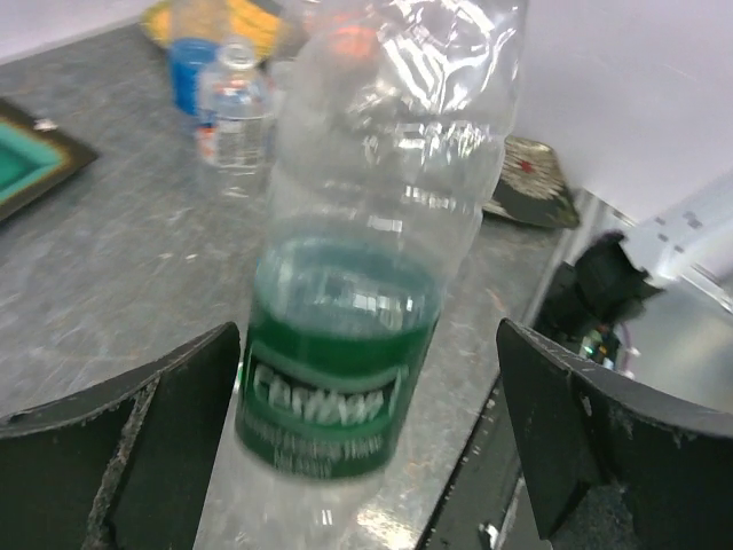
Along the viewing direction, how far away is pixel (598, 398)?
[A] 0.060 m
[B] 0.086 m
B
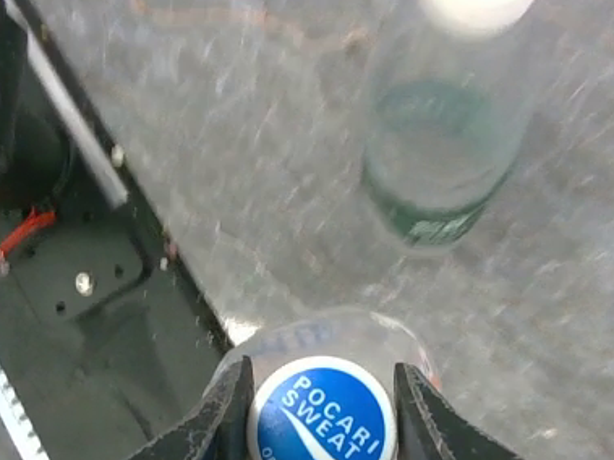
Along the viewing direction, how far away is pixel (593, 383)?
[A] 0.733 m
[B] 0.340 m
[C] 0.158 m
B
